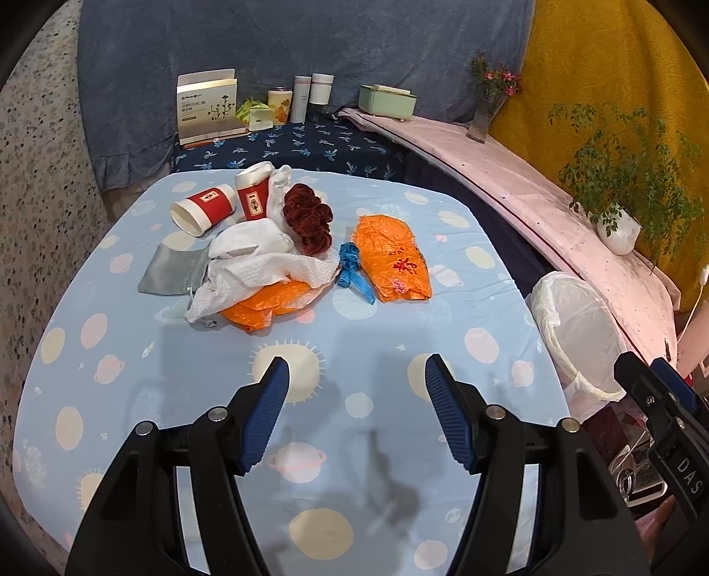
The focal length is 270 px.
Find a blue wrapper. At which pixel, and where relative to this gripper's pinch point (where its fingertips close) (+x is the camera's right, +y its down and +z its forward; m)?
(352,270), offset (-0.003, -0.054, 0.173)

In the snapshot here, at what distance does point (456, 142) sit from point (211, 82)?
2.864 feet

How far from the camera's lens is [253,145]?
2.097 feet

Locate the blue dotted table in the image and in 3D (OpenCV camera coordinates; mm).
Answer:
[377, 336], at (22, 48, 269)

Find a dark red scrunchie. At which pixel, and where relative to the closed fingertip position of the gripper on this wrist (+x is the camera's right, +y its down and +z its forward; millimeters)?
(308, 219), offset (-49, -106, 143)

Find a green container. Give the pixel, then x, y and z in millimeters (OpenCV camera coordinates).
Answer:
[387,102], at (114, -665, 807)

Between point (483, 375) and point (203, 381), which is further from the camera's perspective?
point (483, 375)

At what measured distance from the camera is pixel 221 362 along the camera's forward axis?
0.218 meters

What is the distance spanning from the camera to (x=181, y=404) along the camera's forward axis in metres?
0.182

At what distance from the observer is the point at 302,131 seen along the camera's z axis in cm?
78.6

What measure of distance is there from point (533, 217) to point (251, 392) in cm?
61.0

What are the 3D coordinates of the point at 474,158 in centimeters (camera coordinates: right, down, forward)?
(37.3, -40.6, 72.9)

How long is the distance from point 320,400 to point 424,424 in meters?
0.093

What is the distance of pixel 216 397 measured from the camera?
0.196 meters

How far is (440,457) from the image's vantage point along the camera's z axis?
0.192m

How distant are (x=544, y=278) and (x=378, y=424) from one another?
36.6 cm

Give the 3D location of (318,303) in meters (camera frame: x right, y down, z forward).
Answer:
(-0.039, 0.016, 0.284)

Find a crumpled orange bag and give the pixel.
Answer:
[266,304]

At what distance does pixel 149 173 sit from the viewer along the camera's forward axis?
26.04 inches

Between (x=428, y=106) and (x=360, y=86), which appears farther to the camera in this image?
(x=428, y=106)

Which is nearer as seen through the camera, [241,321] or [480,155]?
[241,321]

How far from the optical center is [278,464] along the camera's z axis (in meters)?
0.170

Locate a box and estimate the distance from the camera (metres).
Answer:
(208,109), 0.651 metres
